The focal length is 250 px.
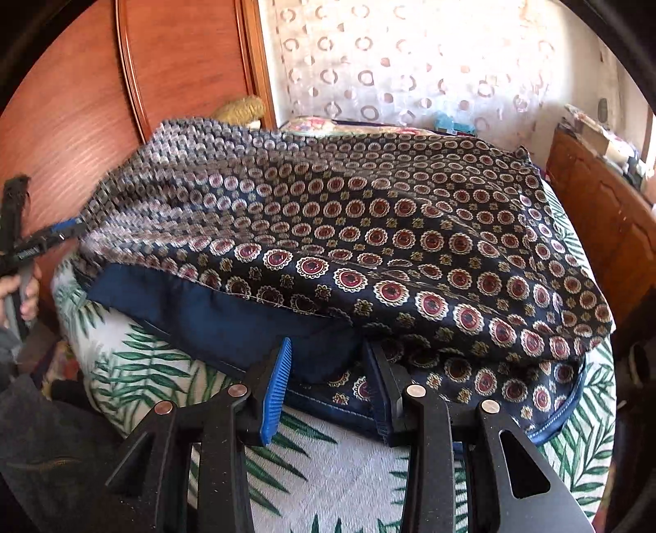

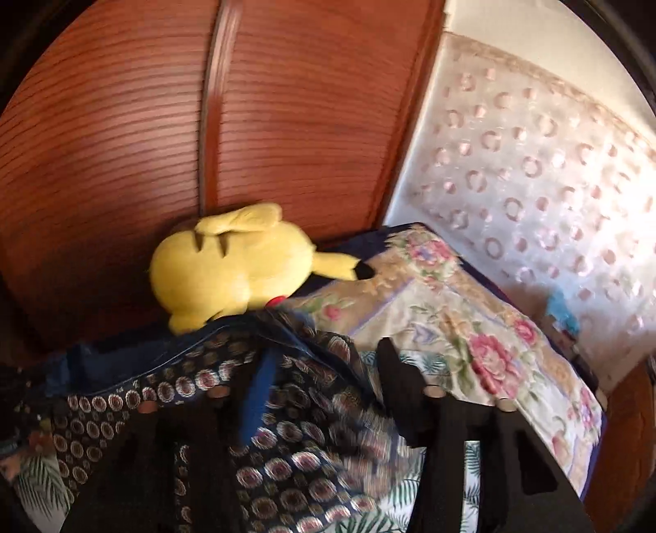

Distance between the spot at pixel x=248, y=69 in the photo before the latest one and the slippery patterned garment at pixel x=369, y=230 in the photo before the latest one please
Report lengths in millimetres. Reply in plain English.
Straight-line distance, the spot at pixel x=248, y=69 in the photo before the latest one to the slippery patterned garment at pixel x=369, y=230 in the photo before the latest one: 1384 mm.
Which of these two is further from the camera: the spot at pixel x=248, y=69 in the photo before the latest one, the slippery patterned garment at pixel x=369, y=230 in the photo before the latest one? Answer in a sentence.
Given the spot at pixel x=248, y=69 in the photo before the latest one and the slippery patterned garment at pixel x=369, y=230 in the photo before the latest one, the farther one from the lens is the spot at pixel x=248, y=69 in the photo before the latest one.
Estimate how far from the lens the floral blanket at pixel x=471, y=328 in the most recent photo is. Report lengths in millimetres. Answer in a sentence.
The floral blanket at pixel x=471, y=328 in the most recent photo has a depth from the camera of 721 mm.
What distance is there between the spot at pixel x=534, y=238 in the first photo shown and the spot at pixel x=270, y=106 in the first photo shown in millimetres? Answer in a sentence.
As the crow flies, the spot at pixel x=534, y=238 in the first photo shown to the spot at pixel x=270, y=106 in the first photo shown is 2480 mm.
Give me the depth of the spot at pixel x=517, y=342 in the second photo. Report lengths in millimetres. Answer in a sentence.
The range from the camera to the spot at pixel x=517, y=342 in the second photo is 710 mm.
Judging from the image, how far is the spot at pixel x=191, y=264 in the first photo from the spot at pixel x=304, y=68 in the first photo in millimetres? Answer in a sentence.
distance from the spot at pixel x=191, y=264 in the first photo to the spot at pixel x=304, y=68 in the first photo is roughly 2280 mm
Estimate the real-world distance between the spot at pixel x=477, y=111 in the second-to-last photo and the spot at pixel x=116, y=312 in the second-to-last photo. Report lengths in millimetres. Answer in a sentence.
In the real scene, the spot at pixel x=477, y=111 in the second-to-last photo and the spot at pixel x=116, y=312 in the second-to-last photo are separated by 2192 mm, point to point.
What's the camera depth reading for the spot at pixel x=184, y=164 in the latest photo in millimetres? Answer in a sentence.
In camera coordinates, the spot at pixel x=184, y=164 in the latest photo has a depth of 508 mm.
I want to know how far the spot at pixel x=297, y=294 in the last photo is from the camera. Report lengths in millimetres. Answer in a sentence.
The distance between the lens and the spot at pixel x=297, y=294 in the last photo is 662 mm.
